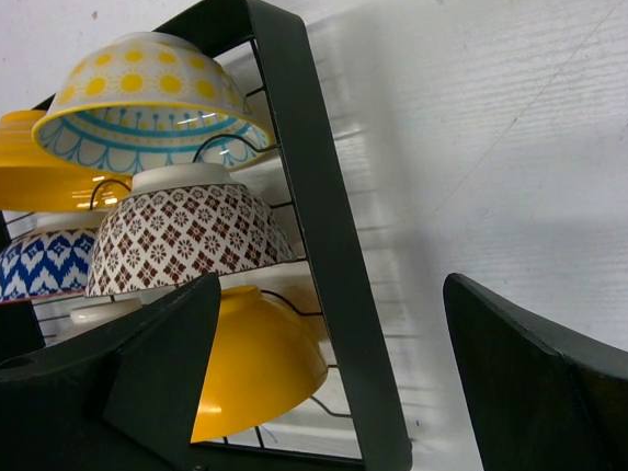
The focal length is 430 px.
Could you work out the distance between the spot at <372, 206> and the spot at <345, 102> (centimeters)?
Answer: Looks like 6.4cm.
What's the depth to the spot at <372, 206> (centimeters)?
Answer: Close to 26.1cm.
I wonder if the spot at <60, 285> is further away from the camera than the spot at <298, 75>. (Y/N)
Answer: Y.
